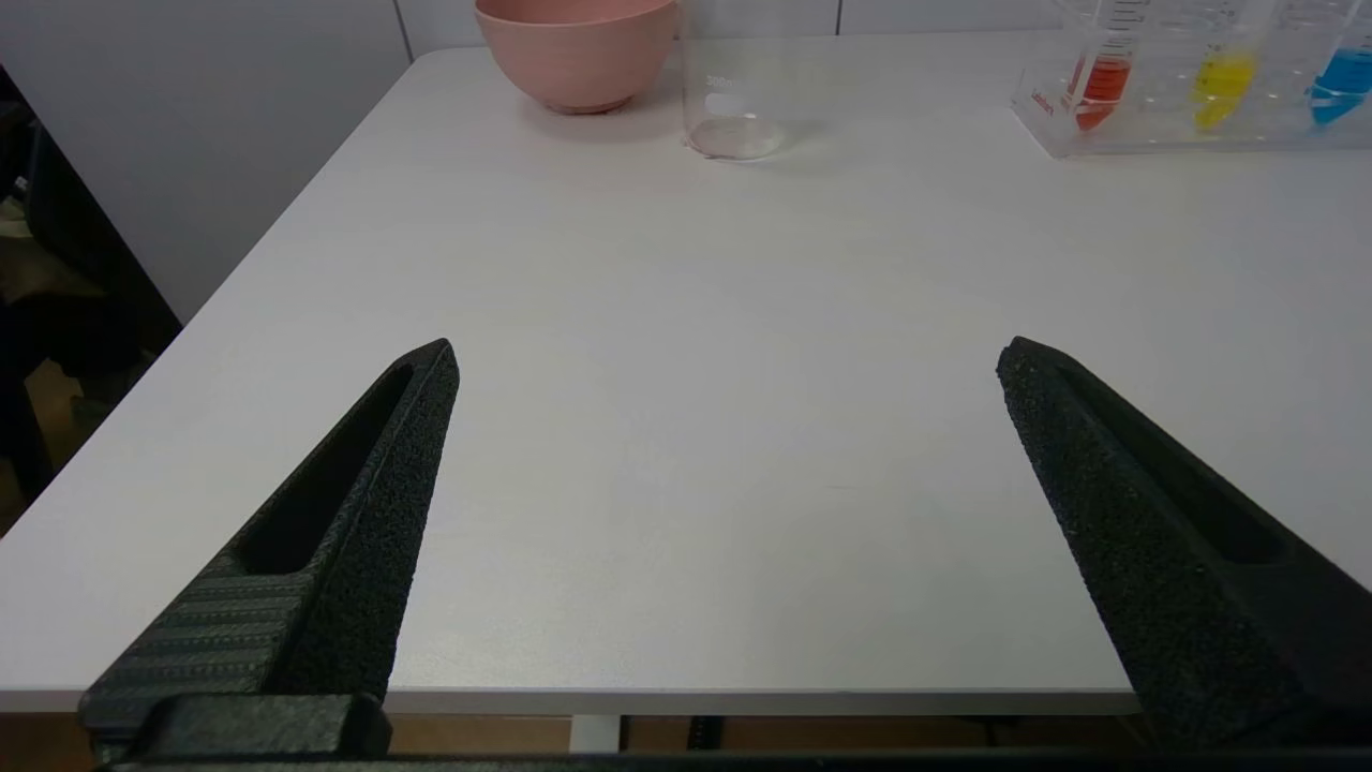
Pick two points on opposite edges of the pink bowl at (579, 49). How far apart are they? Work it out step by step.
True size: about 12.4 cm
Opposite edges: (493, 56), (666, 56)
Size in the image = 666 - 493 = 173 px
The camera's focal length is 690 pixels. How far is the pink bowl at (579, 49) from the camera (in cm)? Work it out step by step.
Distance from the camera = focal length * true size / size in the image = 690 * 12.4 / 173 = 49.5 cm
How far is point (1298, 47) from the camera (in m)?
0.399
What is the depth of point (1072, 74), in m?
0.442
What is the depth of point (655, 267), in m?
0.378
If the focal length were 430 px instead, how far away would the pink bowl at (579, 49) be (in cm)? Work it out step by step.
Distance from the camera = focal length * true size / size in the image = 430 * 12.4 / 173 = 30.8 cm
